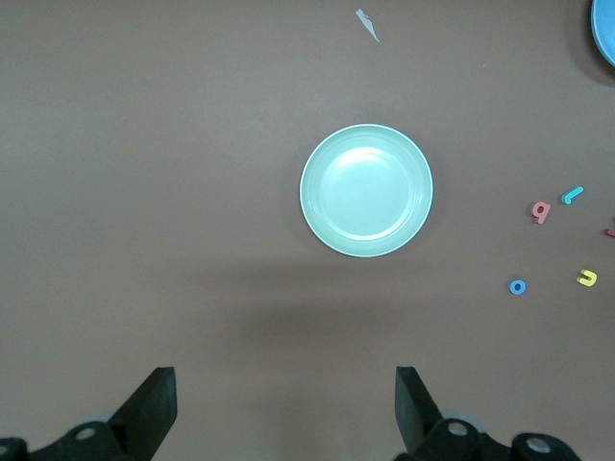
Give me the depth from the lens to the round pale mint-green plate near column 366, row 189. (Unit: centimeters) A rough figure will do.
Approx. 57 centimeters
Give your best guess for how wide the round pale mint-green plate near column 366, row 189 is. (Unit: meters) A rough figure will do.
Approx. 0.20 meters
